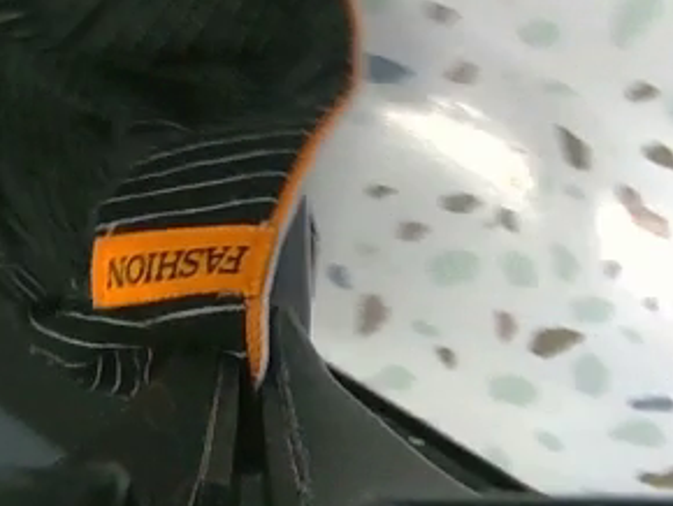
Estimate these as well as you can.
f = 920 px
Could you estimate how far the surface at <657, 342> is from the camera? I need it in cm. 36.8 cm
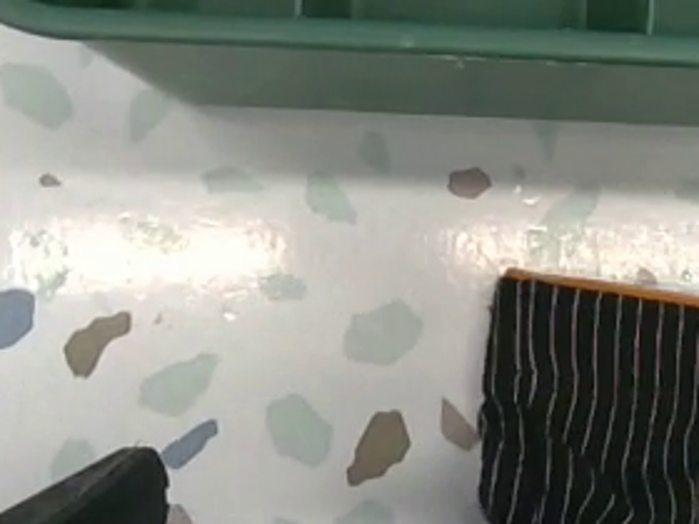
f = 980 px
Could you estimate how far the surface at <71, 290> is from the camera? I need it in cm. 24.7 cm
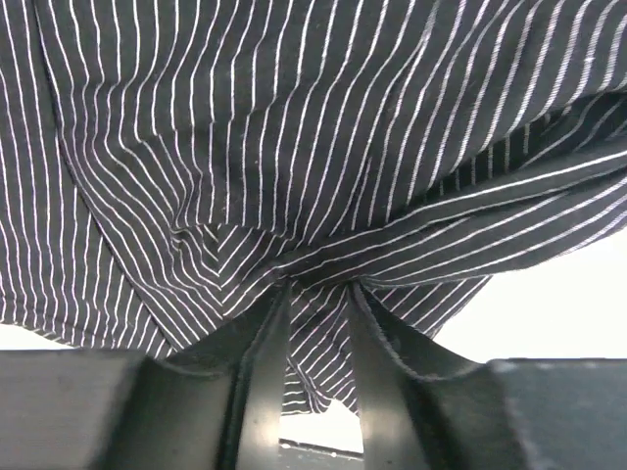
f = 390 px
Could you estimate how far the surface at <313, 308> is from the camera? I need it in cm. 15.4 cm
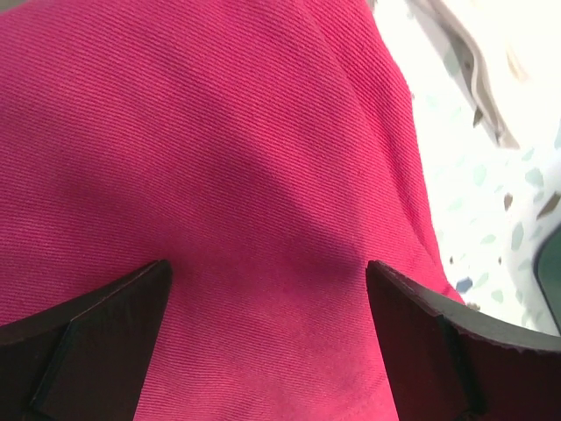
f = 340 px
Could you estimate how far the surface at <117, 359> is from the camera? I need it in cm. 10.1 cm
